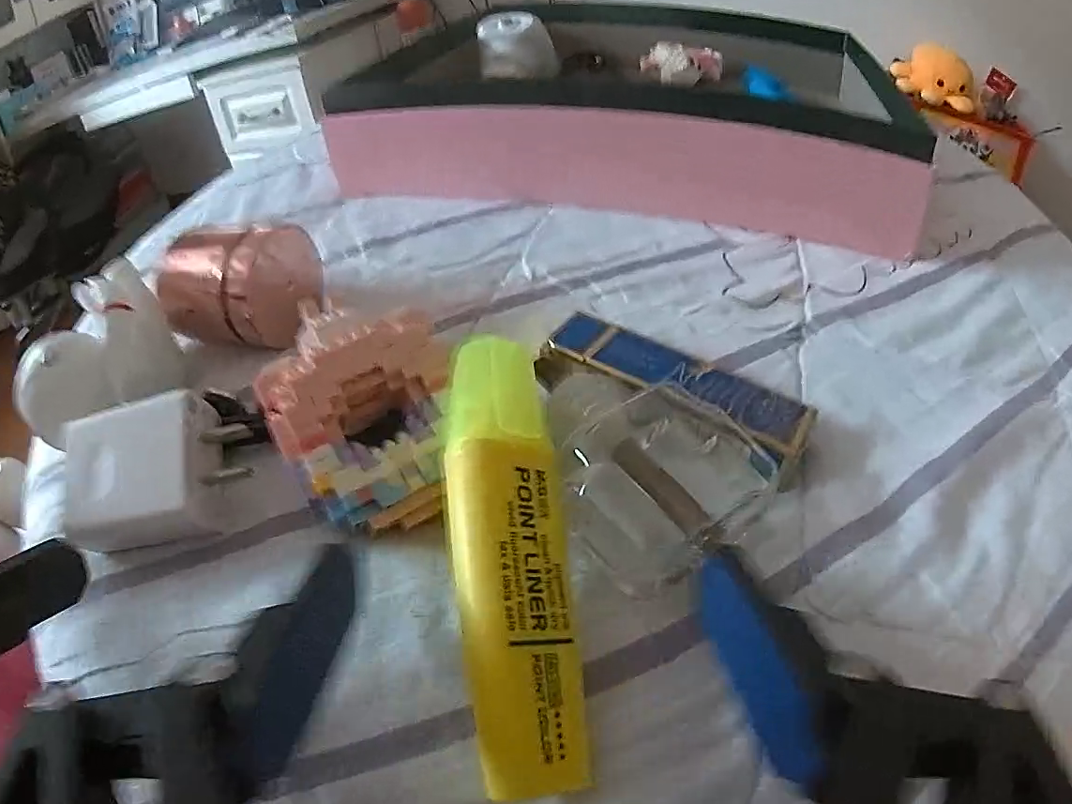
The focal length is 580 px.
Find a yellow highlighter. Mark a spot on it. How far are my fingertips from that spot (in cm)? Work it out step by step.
Where the fingertips would meet: at (531, 565), depth ≈ 12.9 cm
Yellow highlighter: at (508, 556), depth ≈ 10.4 cm
Ahead = object depth − fingertip depth = 10.4 − 12.9 = -2.5 cm
Right of the fingertips ≈ -0.4 cm
Down from the fingertips ≈ -0.9 cm
Total distance = √(ahead² + right² + down²) = √((-2.5)² + (-0.4)² + (-0.9)²) = 2.7 cm
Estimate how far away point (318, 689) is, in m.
0.08
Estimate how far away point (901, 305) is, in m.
0.17
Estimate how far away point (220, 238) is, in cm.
17.3
